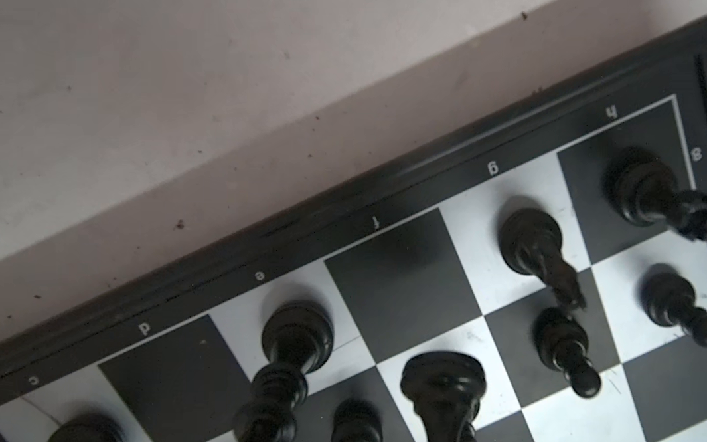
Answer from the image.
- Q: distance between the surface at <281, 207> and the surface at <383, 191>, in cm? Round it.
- 4 centimeters
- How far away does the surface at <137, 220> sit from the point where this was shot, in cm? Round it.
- 16 centimeters
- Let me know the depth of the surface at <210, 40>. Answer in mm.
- 138 millimeters
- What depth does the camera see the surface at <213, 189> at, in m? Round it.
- 0.15 meters
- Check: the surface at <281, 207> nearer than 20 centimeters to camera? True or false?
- True
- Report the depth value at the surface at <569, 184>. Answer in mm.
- 118 millimeters
